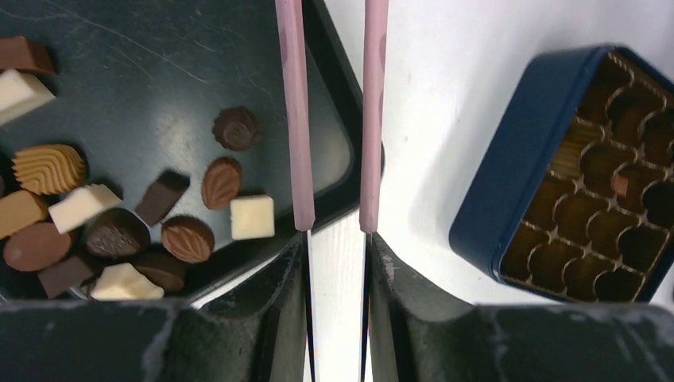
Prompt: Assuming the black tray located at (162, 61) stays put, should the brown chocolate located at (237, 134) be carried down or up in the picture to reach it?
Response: Up

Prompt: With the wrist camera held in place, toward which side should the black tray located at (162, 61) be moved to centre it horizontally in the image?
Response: Right

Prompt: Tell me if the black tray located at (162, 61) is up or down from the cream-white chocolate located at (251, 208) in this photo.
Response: Up

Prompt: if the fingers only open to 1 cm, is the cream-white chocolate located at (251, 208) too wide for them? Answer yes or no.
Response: Yes

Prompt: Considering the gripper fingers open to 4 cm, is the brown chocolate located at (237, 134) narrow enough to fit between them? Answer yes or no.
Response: Yes

